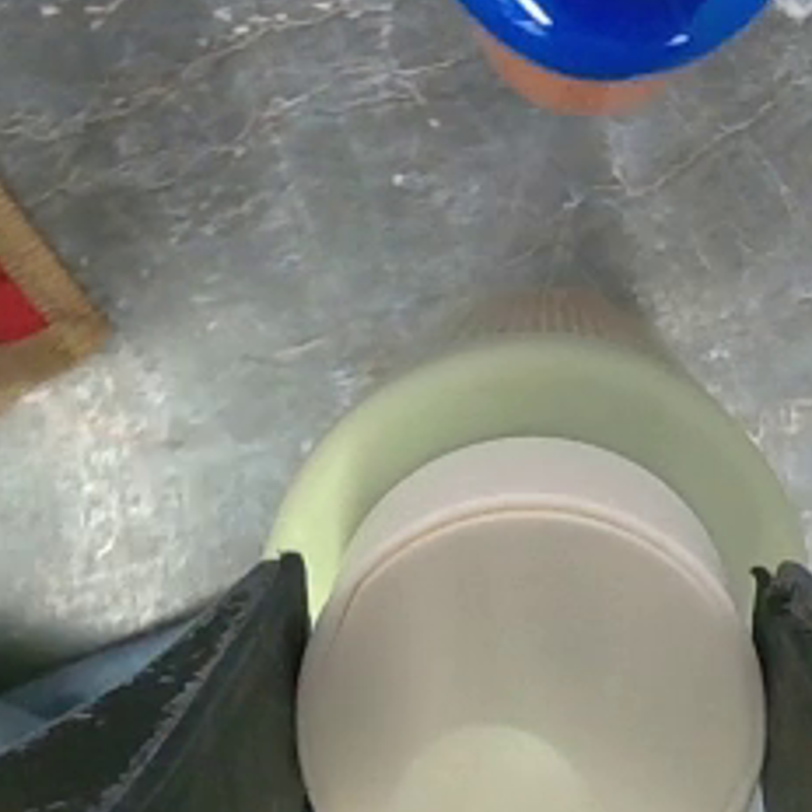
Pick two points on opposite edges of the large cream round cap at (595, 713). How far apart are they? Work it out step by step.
Actual size: about 4.3 cm
Edge pixels: (331, 601), (753, 781)
Size in pixels = sqrt((753 - 331)^2 + (781 - 601)^2) = 459 px
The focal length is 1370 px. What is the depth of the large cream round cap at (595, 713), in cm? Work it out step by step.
Distance = focal length * actual size / size in pixels = 1370 * 4.3 / 459 = 12.8 cm
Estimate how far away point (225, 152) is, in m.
0.324
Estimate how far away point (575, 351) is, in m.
0.157
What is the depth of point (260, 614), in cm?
12.7
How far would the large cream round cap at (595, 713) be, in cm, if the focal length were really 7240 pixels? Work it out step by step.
Distance = focal length * actual size / size in pixels = 7240 * 4.3 / 459 = 67.8 cm
